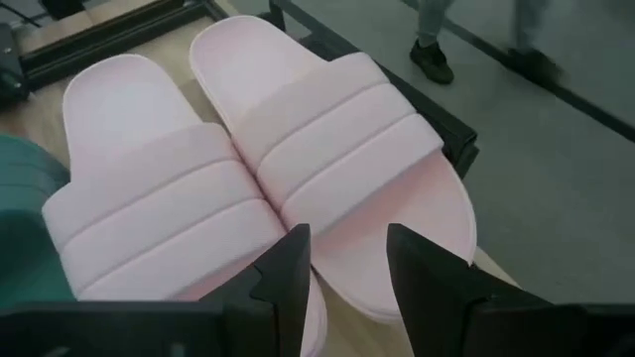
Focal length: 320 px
How much farther forward along the tool axis is the pink slide at (338, 145) than the fingertips?
A. 9.9 centimeters B. 19.7 centimeters C. 5.0 centimeters

C.

Alignment to the pink slide at (338, 145), two components please: lateral and vertical. [cm]

left by 0.1 centimeters and up by 1.8 centimeters

